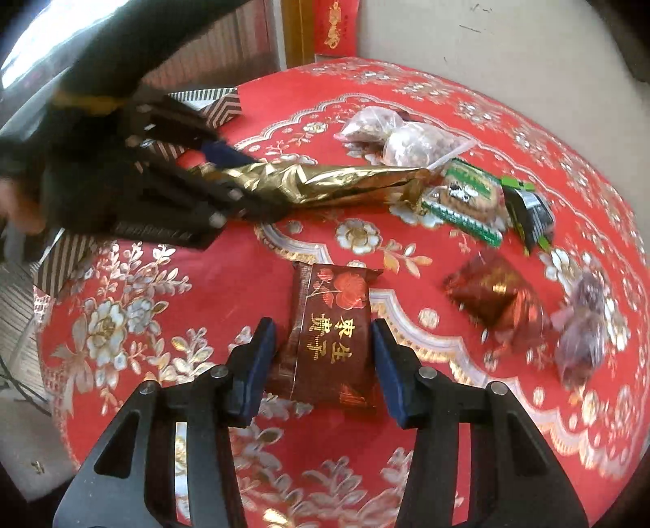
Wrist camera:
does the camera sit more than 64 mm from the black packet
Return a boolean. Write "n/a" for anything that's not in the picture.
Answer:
true
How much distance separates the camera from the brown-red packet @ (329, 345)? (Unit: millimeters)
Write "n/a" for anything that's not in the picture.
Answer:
106
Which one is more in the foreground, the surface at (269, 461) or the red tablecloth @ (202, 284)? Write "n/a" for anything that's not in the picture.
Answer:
surface at (269, 461)
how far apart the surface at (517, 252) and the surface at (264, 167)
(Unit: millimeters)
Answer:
197
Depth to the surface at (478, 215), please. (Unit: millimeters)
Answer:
150
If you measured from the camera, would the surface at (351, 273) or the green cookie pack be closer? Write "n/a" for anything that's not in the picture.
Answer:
surface at (351, 273)
